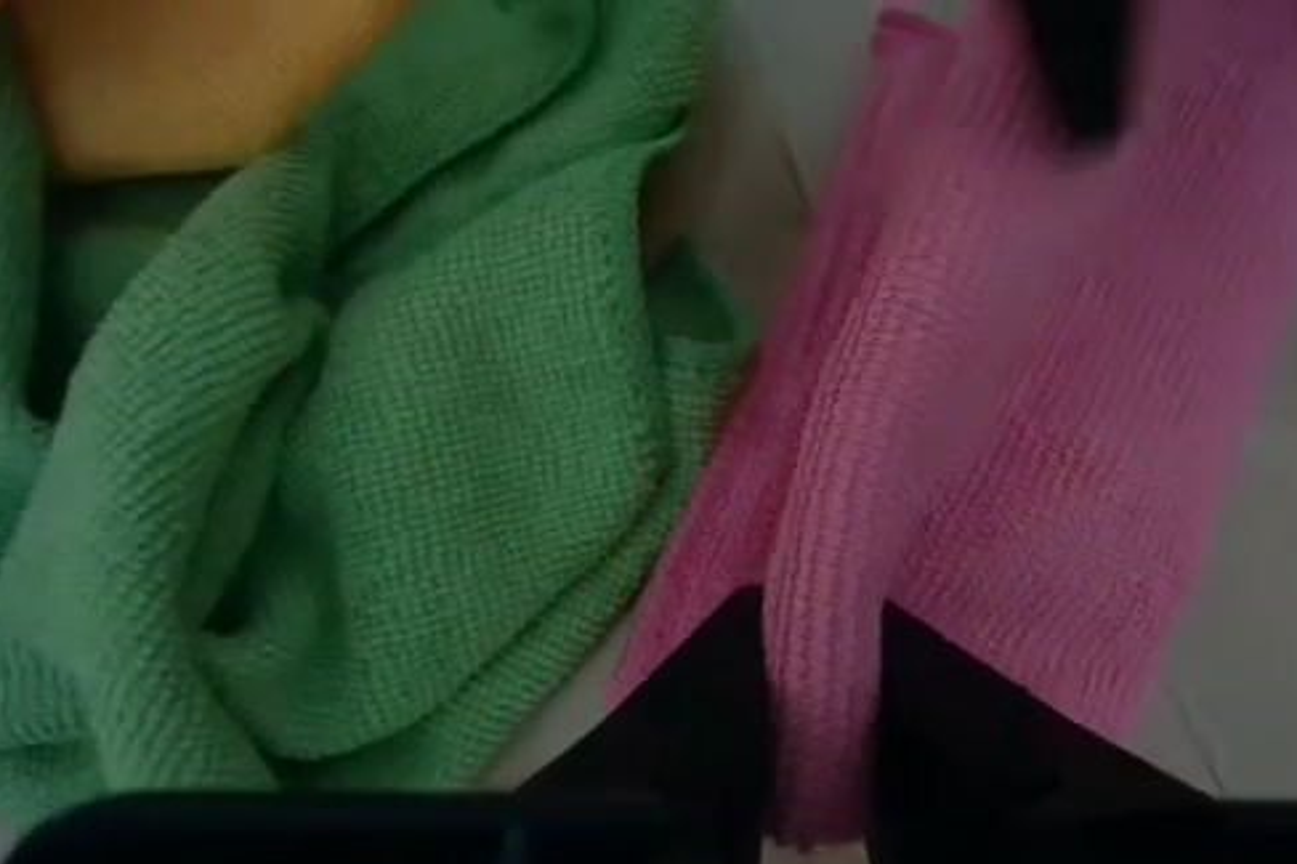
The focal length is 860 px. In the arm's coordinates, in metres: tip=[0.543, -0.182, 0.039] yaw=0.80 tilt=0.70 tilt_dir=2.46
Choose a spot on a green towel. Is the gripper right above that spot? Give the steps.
Green towel: at (304, 394)
Spot straight below the gripper: (819, 636)
Error right in the picture ≈ -0.075 m
Error up in the picture ≈ 0.037 m
Picture right, in the arm's axes = (cos(yaw), sin(yaw)) = (cos(0.80), sin(0.80)) = (0.697, 0.717)
Picture up, in the arm's axes = (-sin(yaw), cos(yaw)) = (-0.717, 0.697)
Move = error right × picture right + error up × picture up = -0.075 × (0.697, 0.717) + 0.037 × (-0.717, 0.697) = (-0.079, -0.028) m
Goal = tip + move = (0.543, -0.182) + (-0.079, -0.028) = (0.464, -0.210) m
Length of the move = √((-0.079)² + (-0.028)²) = 0.084 m
Lined up (within 0.02 m)? 0.084 ≥ 0.02, so no
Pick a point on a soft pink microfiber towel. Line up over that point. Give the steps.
Soft pink microfiber towel: at (974, 466)
Spot straight below the gripper: (819, 636)
Error right in the picture ≈ 0.022 m
Error up in the picture ≈ 0.024 m
Picture right, in the arm's axes = (cos(yaw), sin(yaw)) = (cos(0.80), sin(0.80)) = (0.697, 0.717)
Picture up, in the arm's axes = (-sin(yaw), cos(yaw)) = (-0.717, 0.697)
Move = error right × picture right + error up × picture up = 0.022 × (0.697, 0.717) + 0.024 × (-0.717, 0.697) = (-0.002, 0.033) m
Goal = tip + move = (0.543, -0.182) + (-0.002, 0.033) = (0.541, -0.149) m
Length of the move = √((-0.002)² + 0.033²) = 0.033 m
Lined up to begin with (within 0.02 m)? 0.033 ≥ 0.02, so no
